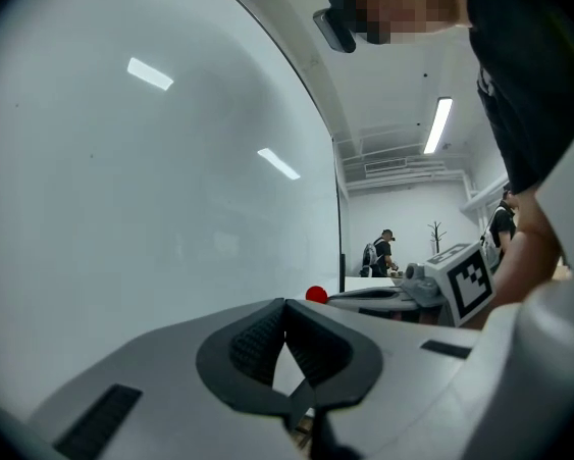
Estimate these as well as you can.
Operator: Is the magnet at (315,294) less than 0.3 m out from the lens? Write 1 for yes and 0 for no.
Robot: 1
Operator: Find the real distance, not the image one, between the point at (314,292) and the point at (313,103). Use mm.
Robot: Straight line: 668 mm.
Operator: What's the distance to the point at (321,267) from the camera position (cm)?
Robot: Roughly 44.2 cm from the viewpoint.
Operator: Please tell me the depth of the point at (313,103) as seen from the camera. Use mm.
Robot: Estimated at 503 mm.
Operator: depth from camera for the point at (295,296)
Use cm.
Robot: About 31.0 cm from the camera.
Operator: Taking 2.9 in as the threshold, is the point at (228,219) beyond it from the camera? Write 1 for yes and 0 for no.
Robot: 1
